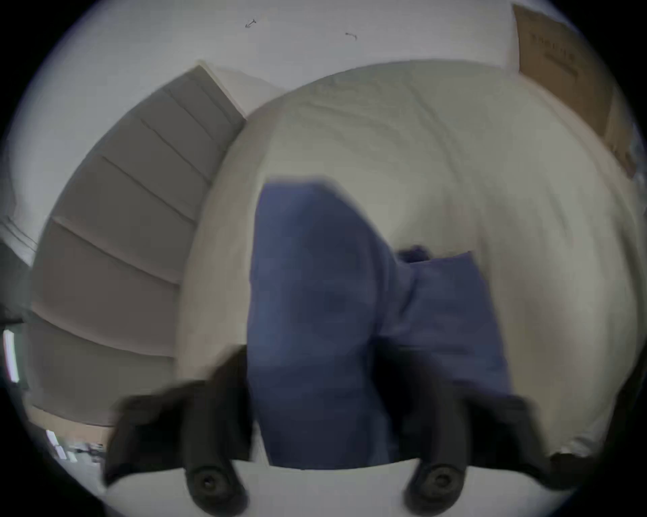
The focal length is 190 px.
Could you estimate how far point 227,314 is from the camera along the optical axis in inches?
10.57

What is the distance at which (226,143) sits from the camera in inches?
21.08

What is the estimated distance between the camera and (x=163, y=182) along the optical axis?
325 mm

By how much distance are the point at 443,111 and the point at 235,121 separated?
0.725 metres

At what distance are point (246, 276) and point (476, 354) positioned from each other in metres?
0.308

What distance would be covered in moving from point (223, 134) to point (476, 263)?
770 millimetres

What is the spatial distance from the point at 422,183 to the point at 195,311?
1.420ft

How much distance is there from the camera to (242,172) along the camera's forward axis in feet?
1.394

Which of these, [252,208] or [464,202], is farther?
[252,208]

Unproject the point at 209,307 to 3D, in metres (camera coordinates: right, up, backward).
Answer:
(-0.202, -0.085, -0.292)

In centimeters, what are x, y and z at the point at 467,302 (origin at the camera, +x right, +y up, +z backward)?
(13.5, -4.1, -14.5)

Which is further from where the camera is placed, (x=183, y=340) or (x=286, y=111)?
(x=286, y=111)

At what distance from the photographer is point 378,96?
0.356 metres

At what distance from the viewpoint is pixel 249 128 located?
1.907 feet

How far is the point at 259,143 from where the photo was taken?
0.462 m

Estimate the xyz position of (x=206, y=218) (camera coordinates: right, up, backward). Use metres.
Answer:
(-0.295, 0.103, -0.416)

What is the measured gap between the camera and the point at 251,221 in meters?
0.323

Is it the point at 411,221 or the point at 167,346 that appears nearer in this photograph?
the point at 411,221

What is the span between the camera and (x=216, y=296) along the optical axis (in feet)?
0.961

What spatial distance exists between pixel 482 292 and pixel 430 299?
2.28 inches

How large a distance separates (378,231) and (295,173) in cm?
20.0

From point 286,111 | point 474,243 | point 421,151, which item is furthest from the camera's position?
point 286,111

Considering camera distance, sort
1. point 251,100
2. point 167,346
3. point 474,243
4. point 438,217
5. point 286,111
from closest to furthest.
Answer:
point 474,243 < point 438,217 < point 167,346 < point 286,111 < point 251,100
